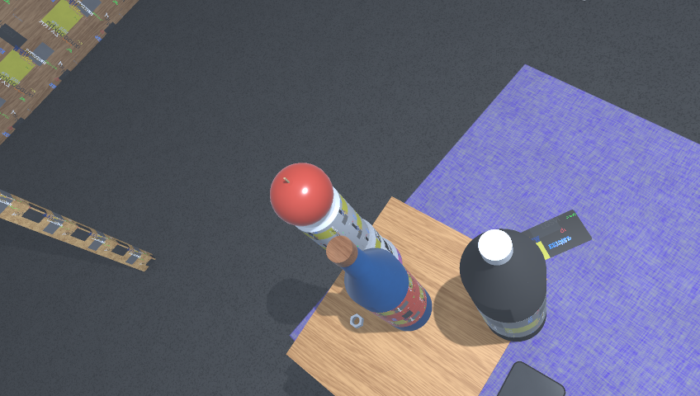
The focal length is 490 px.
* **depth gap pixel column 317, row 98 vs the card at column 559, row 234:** 4 ft
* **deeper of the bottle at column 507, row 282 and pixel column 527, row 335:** pixel column 527, row 335
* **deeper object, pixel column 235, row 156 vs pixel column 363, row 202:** pixel column 235, row 156
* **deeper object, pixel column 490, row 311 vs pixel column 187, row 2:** pixel column 187, row 2
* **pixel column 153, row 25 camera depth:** 8 ft
